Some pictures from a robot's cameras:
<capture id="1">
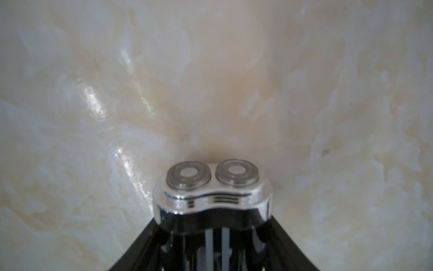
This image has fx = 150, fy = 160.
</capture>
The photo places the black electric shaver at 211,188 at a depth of 6 centimetres.
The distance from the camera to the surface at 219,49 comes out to 8 centimetres.
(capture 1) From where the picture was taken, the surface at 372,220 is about 12 centimetres away.
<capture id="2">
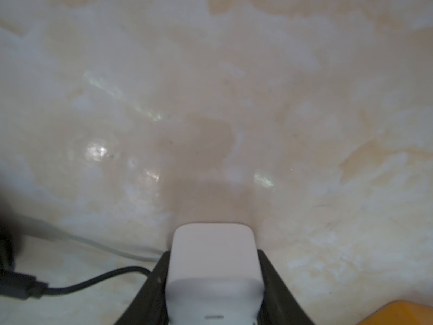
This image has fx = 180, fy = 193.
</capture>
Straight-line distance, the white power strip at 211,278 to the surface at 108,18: 8 centimetres.
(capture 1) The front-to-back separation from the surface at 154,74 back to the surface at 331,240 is 5 centimetres.
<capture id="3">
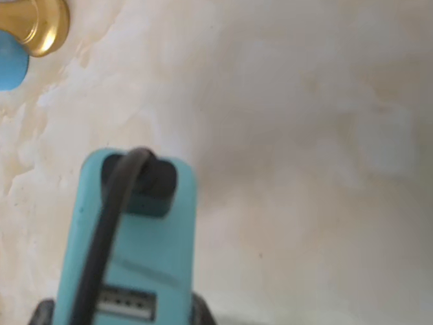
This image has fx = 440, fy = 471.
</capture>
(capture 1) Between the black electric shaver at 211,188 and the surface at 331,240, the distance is 13 centimetres.
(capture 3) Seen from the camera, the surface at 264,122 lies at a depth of 14 centimetres.
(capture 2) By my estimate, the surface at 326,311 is 14 centimetres from the camera.
